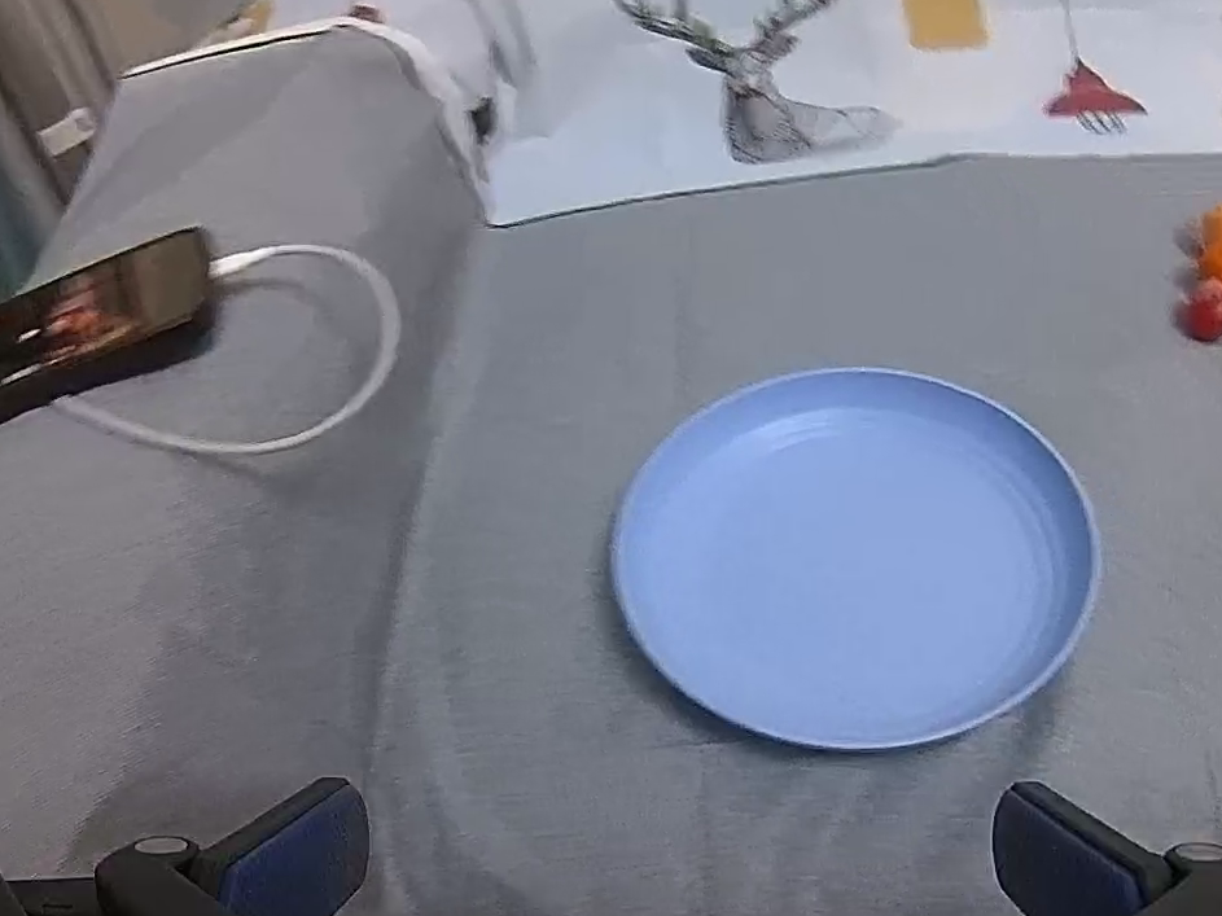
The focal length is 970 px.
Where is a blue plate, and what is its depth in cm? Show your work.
Location: (855, 560)
Opposite edges: (613, 559), (1099, 559)
Size in the image = 1099 - 613 = 486 px
True size ~ 20.0 cm
Distance = focal length * true size / size in the image = 970 * 20.0 / 486 = 39.9 cm
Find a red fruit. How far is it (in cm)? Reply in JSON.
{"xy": [1216, 309], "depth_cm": 45.4}
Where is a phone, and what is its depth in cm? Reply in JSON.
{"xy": [128, 314], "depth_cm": 31.7}
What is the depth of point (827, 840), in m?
0.337
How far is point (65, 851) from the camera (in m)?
0.223
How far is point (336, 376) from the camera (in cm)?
36.8
